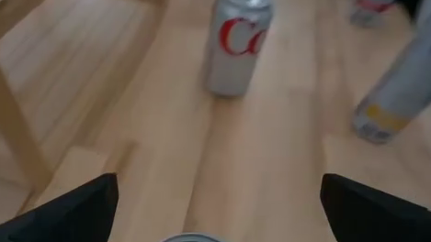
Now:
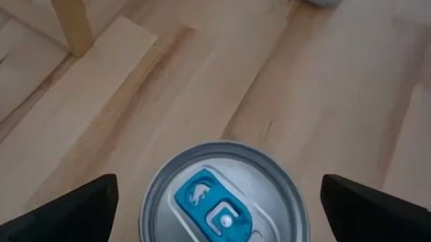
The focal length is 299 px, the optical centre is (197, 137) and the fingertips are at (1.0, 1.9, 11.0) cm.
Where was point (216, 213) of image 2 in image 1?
out of view
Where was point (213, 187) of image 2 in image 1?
out of view
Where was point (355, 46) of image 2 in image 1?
[268, 120]
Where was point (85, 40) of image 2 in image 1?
[43, 177]
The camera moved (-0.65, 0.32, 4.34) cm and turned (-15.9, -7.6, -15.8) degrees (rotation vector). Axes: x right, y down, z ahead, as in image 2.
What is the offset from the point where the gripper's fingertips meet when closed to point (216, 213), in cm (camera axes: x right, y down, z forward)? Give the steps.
In image 1: out of view, so can't triangulate
Estimated depth ≈ 9.3 cm
Right of the camera = (x - centre x) × depth / focal length = (216 - 197) × 9.3 / 299 = 0.6 cm
Down from the camera = (y - centre y) × depth / focal length = (213 - 137) × 9.3 / 299 = 2.4 cm
From the fingertips = (right, down, depth) - fingertips = (0.6, 2.4, 9.3) - (1.0, 1.9, 11.0) = (-0.4, 0.5, -1.7) cm
Would the fingertips close on that exact spot? yes
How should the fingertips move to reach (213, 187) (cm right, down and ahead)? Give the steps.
In image 1: out of view, so can't triangulate
Estimated depth ≈ 9.6 cm
Right of the camera = (x - centre x) × depth / focal length = (213 - 197) × 9.6 / 299 = 0.5 cm
Down from the camera = (y - centre y) × depth / focal length = (187 - 137) × 9.6 / 299 = 1.6 cm
From the fingertips = (right, down, depth) - fingertips = (0.5, 1.6, 9.6) - (1.0, 1.9, 11.0) = (-0.5, -0.3, -1.4) cm
Would the fingertips close on that exact spot? yes
